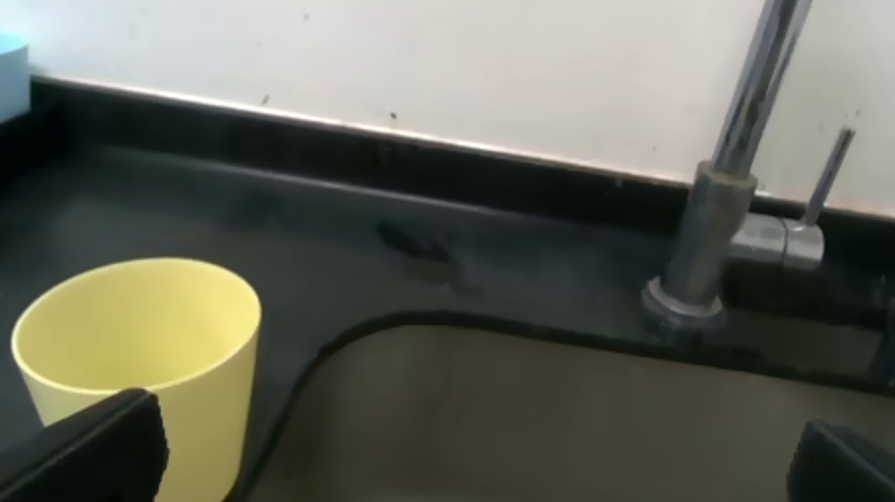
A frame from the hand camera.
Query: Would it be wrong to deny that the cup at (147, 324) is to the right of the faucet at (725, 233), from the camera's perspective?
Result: no
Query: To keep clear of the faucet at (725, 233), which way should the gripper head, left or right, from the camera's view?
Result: left
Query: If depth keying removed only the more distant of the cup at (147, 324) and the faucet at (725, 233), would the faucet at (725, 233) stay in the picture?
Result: no
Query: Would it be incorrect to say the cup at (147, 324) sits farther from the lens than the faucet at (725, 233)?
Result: yes
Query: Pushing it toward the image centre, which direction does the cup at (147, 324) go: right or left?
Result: right
